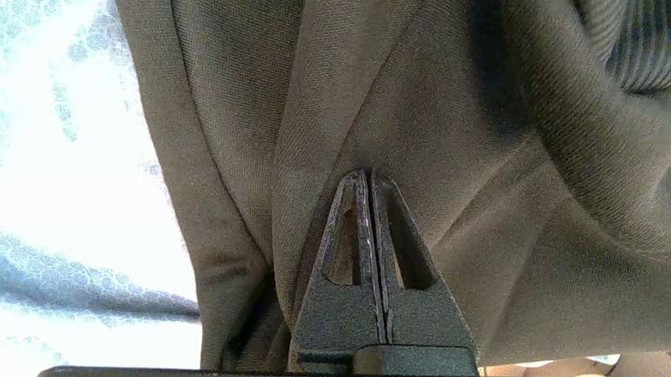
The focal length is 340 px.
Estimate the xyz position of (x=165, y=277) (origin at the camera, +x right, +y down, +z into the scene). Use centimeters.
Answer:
(-8.2, 4.0, 16.5)

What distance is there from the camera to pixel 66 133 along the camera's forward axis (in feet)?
0.44

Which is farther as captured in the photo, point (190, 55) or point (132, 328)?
point (132, 328)

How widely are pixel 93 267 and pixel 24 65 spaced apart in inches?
3.45

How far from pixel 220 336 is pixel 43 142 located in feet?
0.36

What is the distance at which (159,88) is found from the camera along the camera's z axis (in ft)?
0.41

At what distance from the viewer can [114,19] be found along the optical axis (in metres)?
0.12

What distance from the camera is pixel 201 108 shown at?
12.7cm

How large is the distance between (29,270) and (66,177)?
2.04 inches

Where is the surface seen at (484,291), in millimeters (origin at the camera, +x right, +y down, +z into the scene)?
(74, 49, 169)

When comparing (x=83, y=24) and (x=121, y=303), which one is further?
(x=121, y=303)

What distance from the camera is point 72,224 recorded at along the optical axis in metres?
0.15

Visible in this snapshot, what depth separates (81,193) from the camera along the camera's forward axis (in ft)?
0.47

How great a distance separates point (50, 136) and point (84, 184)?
0.02 meters

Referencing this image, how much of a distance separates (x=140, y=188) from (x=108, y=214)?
19 millimetres

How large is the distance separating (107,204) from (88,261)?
3.1cm

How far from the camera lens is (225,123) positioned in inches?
5.01

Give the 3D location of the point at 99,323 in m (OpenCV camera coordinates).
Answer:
(-0.111, 0.062, 0.161)

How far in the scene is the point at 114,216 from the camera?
0.15m

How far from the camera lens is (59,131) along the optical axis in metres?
0.13
